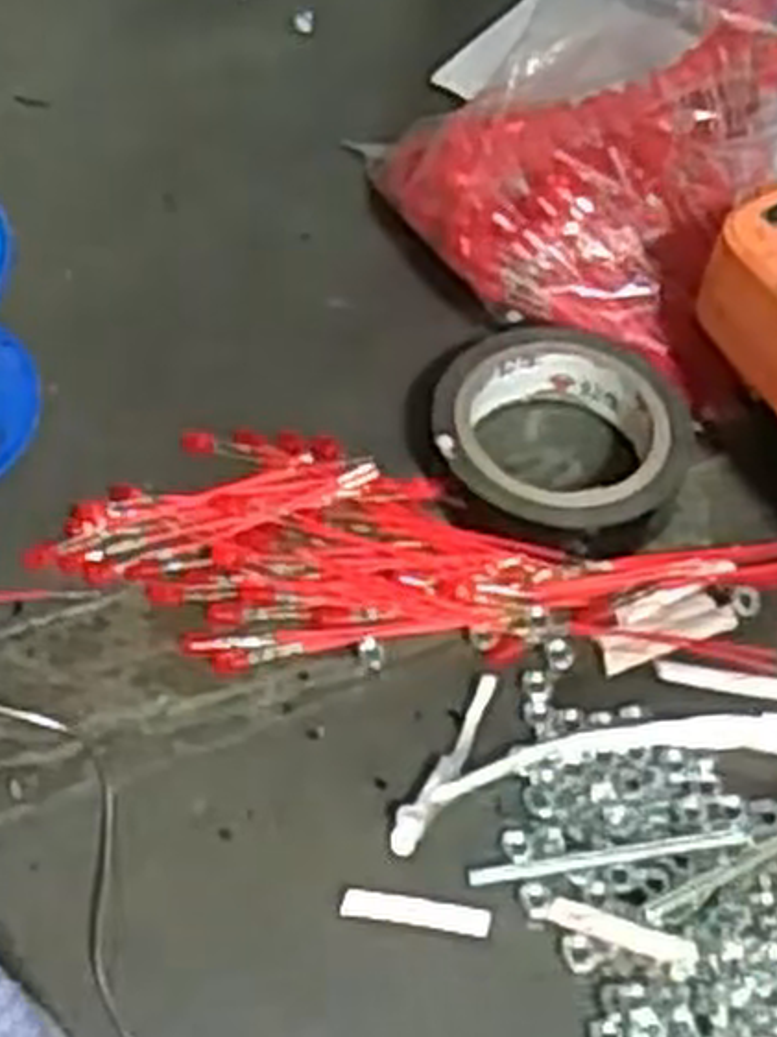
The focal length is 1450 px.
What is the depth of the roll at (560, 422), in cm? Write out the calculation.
Edges: (430, 433), (692, 433)
Real span ≈ 6.4 cm
Span in pixels = 692 - 430 = 262 px
Depth = focal length × real span / span in pixels = 1450 × 6.4 / 262 = 35.4 cm
